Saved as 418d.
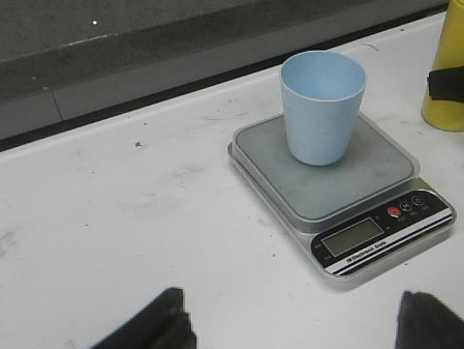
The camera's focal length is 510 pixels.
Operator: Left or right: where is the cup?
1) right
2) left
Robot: 1
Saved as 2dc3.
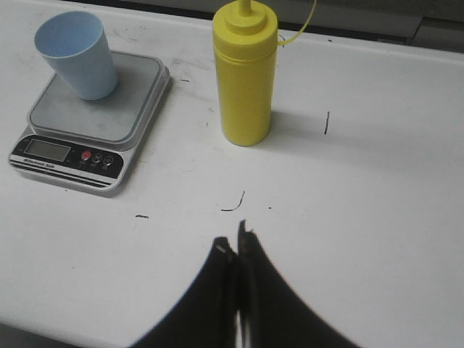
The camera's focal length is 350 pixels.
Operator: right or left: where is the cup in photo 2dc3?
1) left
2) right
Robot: 1
